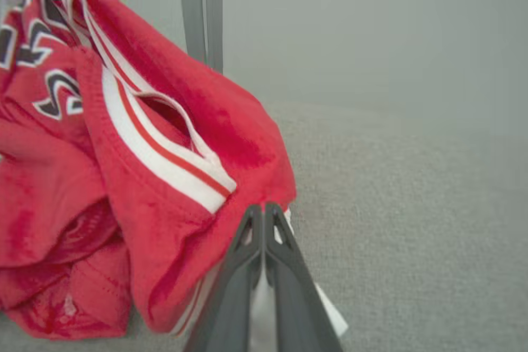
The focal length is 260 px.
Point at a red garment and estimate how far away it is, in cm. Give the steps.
Location: (98, 101)
Opposite edges: (62, 338), (173, 45)
Size in the image = sqrt((173 - 62)**2 + (338 - 45)**2) = 313 px
Real size ~ 15.8 cm
Distance = focal length * real size / size in the image = 260 * 15.8 / 313 = 13.1 cm
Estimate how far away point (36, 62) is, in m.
0.127
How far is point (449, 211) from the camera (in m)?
0.211
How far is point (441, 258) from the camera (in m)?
0.181
